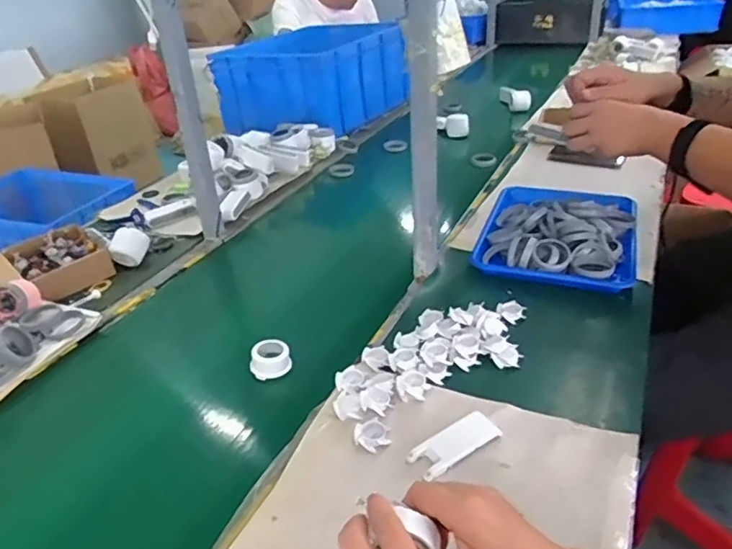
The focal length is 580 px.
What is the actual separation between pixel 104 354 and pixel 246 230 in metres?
0.425

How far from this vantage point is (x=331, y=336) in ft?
4.242

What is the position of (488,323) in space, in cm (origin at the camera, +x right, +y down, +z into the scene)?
(16.6, 6.7, 78.8)

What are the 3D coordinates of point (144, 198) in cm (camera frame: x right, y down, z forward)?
(-49.2, -16.9, 128.6)

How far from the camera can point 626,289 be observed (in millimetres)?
861

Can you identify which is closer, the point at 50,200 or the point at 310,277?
the point at 310,277

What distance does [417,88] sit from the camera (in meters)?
0.785

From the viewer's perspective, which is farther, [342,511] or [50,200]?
[50,200]

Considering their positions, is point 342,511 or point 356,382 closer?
point 342,511

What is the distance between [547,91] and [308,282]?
5.687 feet

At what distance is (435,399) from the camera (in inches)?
27.34

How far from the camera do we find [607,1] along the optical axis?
2479mm

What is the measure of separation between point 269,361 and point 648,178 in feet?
2.842

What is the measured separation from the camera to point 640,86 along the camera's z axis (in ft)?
2.856

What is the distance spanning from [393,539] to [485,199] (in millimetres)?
908

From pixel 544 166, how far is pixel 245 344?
0.764 metres

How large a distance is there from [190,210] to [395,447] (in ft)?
2.440

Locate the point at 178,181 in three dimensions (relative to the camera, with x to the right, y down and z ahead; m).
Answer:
(-0.425, -0.212, 1.314)

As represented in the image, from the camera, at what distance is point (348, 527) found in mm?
375

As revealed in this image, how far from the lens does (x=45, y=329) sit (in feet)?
2.802

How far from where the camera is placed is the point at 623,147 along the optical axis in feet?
2.829

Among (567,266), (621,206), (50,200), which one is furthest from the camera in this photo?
(50,200)

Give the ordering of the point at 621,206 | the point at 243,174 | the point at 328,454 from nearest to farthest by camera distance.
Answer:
the point at 328,454, the point at 621,206, the point at 243,174
